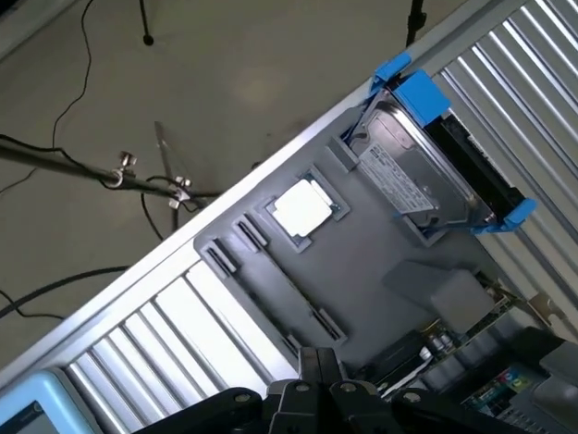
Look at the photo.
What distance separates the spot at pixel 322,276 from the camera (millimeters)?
344mm.
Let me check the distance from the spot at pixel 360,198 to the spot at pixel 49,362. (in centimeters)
34.2cm.
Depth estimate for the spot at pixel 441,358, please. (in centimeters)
26.1cm.
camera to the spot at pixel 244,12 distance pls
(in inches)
48.8in.
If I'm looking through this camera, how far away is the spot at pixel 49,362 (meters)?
0.349m.
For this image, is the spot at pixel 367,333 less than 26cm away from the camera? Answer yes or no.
No.
